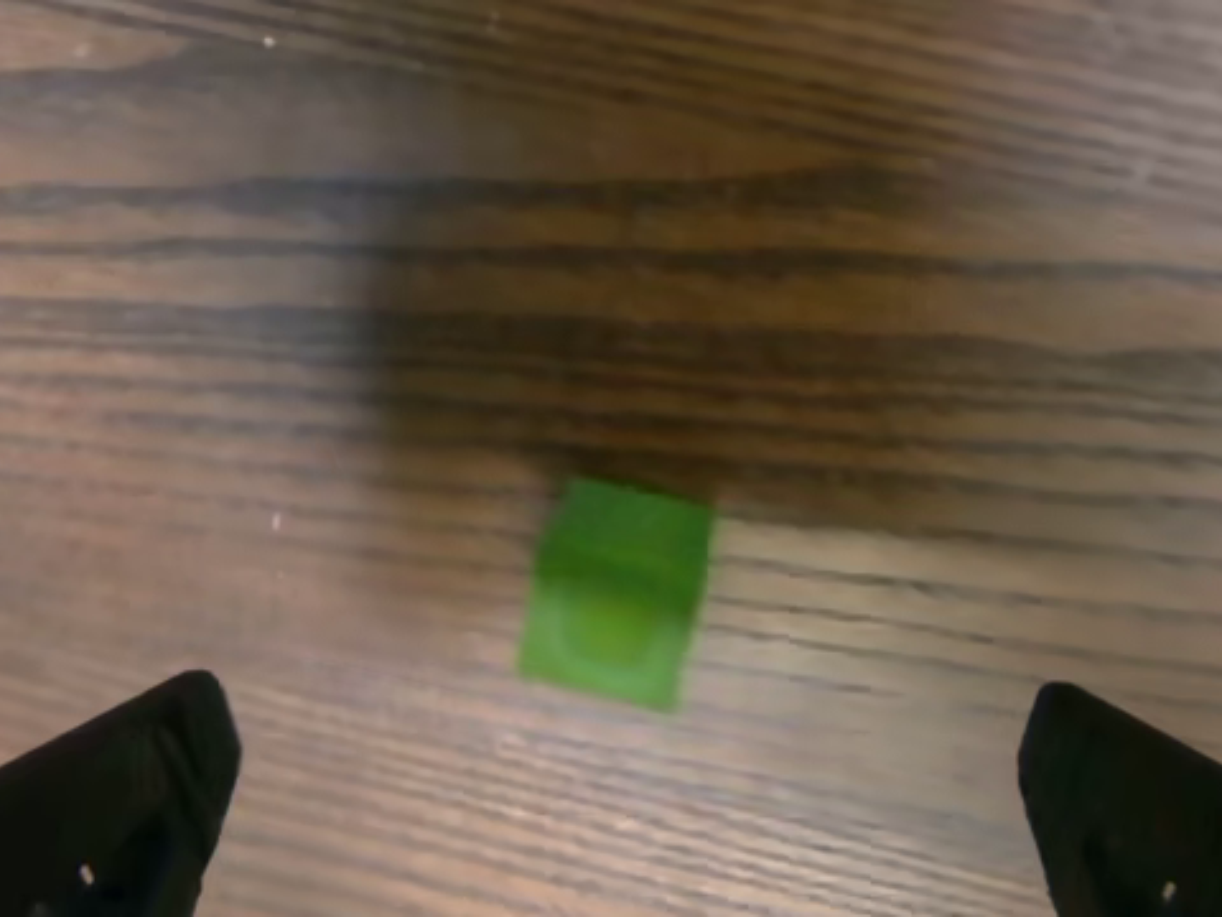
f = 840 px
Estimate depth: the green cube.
12.3 cm.
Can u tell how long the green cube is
3.5 cm.
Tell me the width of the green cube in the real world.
2.5 cm.
